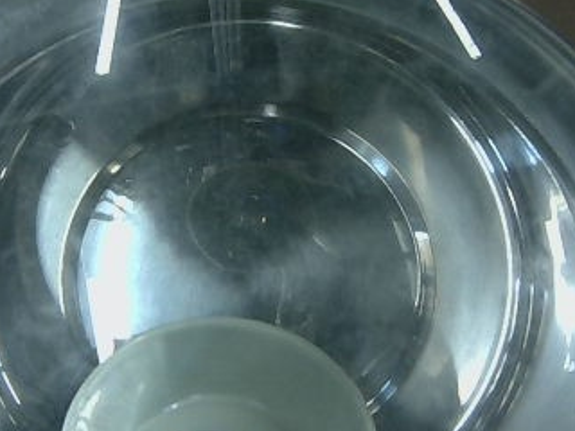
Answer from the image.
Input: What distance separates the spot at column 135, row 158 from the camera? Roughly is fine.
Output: ~243 millimetres
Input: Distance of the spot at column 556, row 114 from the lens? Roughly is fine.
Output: ~199 millimetres
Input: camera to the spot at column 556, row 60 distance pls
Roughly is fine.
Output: ~191 millimetres
